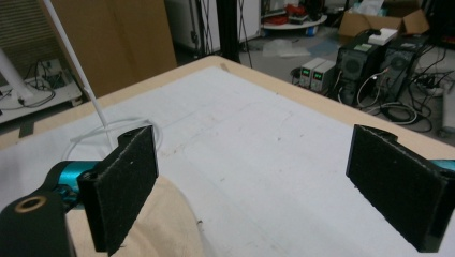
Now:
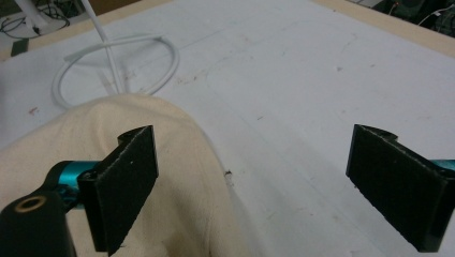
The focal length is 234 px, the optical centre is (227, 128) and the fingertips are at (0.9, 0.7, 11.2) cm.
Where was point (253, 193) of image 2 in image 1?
[217, 235]
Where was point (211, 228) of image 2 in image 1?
[185, 254]
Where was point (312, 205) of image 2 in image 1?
[258, 239]
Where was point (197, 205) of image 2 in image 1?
[176, 241]
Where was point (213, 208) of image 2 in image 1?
[186, 241]
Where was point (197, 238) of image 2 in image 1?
out of view
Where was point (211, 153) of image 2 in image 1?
[187, 208]
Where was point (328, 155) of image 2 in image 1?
[270, 203]
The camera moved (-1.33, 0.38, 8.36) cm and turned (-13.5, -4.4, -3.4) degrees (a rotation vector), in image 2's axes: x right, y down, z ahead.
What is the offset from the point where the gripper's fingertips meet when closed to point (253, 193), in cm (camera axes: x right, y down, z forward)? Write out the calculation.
Same point in image 1: (217, 235)
Lens distortion: small
Corrected for the turn = (217, 235) rotated by (13.5, 4.4, 3.4) degrees = (231, 174)
Parallax in x = 231 − 253 = -22 px
Pixels from centre = 231 − 227 = 4 px
Depth = (focal length × move right − pixels from centre × move ahead) / parallax = (234 × (-1.33) − 4 × 8.36) / (-22) = (-311.22 − 33.44) / (-22) = -344.66 / (-22) = 15.7 cm
Right of the camera = (x − centre x) × depth / focal length = (253 − 227) × 15.7 / 234 = 1.7 cm
Down from the camera = (y − centre y) × depth / focal length = (193 − 128) × 15.7 / 234 = 4.4 cm
Offset = (right, down, depth) − fingertips = (1.7, 4.4, 15.7) − (0.9, 0.7, 11.2) = (0.8, 3.7, 4.5) cm
Between the fingers? no
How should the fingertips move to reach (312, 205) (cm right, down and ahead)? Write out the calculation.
Same point in image 1: (258, 239)
Lens distortion: small
Corrected for the turn = (258, 239) rotated by (13.5, 4.4, 3.4) degrees = (269, 180)
Parallax in x = 269 − 312 = -43 px
Pixels from centre = 269 − 227 = 42 px
Depth = (focal length × move right − pixels from centre × move ahead) / parallax = (234 × (-1.33) − 42 × 8.36) / (-43) = (-311.22 − 351.12) / (-43) = -662.34 / (-43) = 15.4 cm
Right of the camera = (x − centre x) × depth / focal length = (312 − 227) × 15.4 / 234 = 5.6 cm
Down from the camera = (y − centre y) × depth / focal length = (205 − 128) × 15.4 / 234 = 5.1 cm
Offset = (right, down, depth) − fingertips = (5.6, 5.1, 15.4) − (0.9, 0.7, 11.2) = (4.7, 4.4, 4.2) cm
Between the fingers? no
